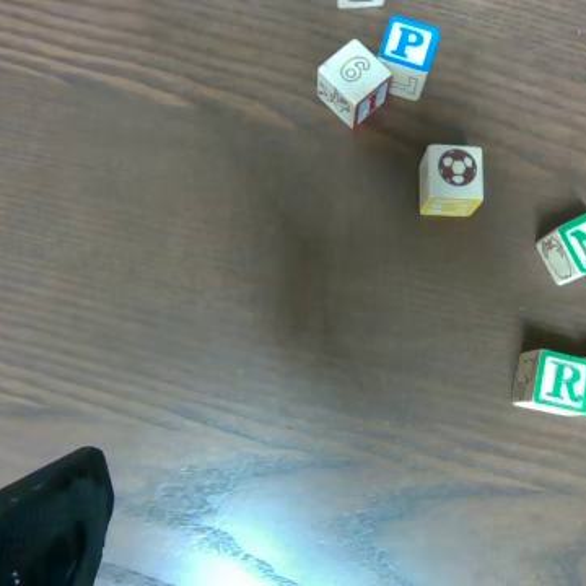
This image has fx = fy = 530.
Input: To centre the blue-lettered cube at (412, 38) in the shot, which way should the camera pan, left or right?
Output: right
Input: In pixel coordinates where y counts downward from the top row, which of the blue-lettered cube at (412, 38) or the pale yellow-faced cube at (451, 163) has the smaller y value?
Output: the blue-lettered cube
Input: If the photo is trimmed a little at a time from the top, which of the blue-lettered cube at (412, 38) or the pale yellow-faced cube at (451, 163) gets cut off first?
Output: the blue-lettered cube
